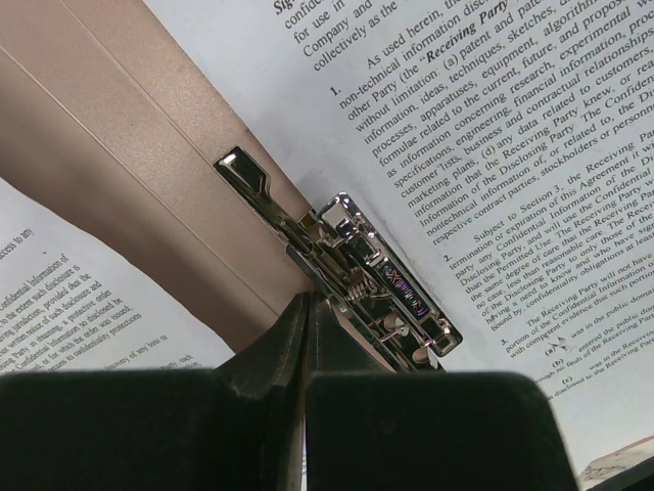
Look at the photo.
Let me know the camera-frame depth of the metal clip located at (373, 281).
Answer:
5.4 in
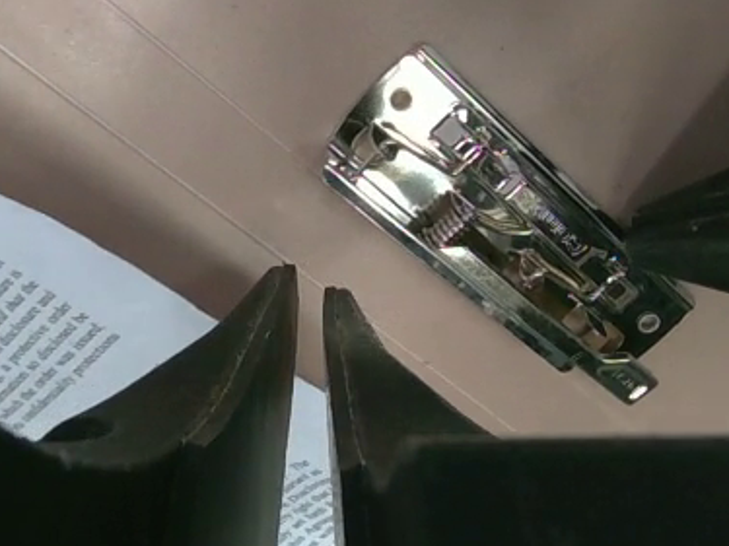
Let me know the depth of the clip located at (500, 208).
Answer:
6.8 in
